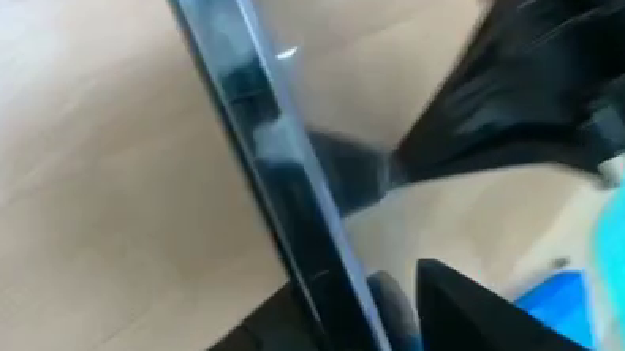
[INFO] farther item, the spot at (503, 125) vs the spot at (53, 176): spot at (503, 125)
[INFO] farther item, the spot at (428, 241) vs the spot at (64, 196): spot at (428, 241)
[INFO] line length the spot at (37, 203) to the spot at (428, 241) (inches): 6.6
